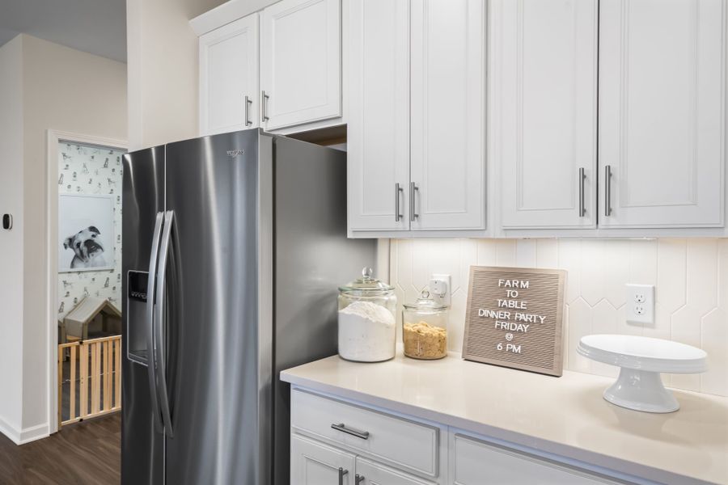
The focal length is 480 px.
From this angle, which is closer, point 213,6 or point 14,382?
point 213,6

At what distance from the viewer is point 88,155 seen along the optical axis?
513 cm

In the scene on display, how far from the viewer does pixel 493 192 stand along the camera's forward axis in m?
1.49

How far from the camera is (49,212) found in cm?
337

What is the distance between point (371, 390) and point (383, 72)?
3.61 feet

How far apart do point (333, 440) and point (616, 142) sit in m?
1.19

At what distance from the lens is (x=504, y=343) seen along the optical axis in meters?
1.71

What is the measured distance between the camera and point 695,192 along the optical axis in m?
1.16

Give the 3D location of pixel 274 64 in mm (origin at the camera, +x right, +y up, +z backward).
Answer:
(-380, 759, -2027)

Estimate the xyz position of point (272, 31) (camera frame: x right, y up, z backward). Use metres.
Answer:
(-0.39, 0.90, -2.04)

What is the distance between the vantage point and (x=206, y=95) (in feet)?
7.58

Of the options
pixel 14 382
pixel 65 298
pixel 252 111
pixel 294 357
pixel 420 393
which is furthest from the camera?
pixel 65 298

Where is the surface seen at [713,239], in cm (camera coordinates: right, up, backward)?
(101, 1, -137)

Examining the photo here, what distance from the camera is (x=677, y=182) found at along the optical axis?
119 cm

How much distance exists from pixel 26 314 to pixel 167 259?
7.19ft

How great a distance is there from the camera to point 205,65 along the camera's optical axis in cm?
232

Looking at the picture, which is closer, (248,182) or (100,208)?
(248,182)

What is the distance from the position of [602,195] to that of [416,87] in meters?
0.71

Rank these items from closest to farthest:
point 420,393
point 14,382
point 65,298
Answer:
1. point 420,393
2. point 14,382
3. point 65,298

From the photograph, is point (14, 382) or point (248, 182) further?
point (14, 382)

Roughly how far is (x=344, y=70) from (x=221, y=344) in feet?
3.65

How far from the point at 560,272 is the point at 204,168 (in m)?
1.31

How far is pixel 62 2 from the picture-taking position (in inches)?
111
